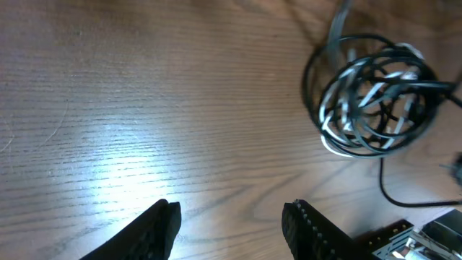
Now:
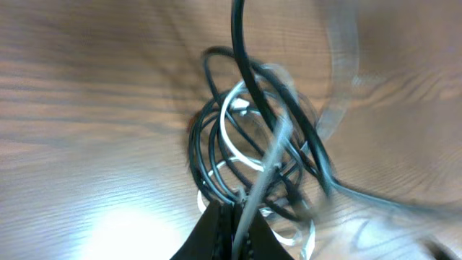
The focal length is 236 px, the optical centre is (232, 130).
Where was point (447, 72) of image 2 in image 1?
out of view
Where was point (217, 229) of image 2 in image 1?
on the gripper
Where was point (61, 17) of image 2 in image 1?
out of view
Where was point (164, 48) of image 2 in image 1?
out of view
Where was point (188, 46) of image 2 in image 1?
out of view
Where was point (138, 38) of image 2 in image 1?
out of view
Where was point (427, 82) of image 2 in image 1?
out of view
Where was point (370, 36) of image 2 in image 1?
out of view
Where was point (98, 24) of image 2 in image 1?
out of view
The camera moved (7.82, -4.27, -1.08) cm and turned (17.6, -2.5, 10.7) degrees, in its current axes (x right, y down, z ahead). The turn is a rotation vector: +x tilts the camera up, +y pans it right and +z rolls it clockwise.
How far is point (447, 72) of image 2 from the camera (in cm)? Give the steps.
Match in image 1: out of view, so can't triangulate
Depth ≈ 49.7 cm
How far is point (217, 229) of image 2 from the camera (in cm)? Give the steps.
Match in image 1: it moves with the camera, so can't triangulate
Depth ≈ 7.4 cm
